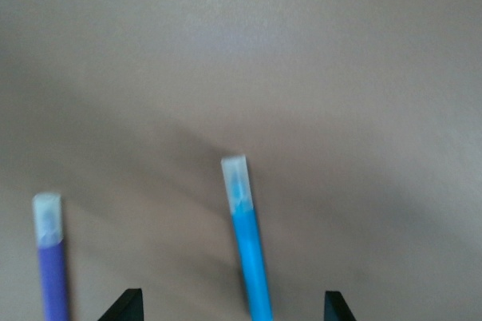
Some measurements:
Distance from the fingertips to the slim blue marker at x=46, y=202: fifteen centimetres.
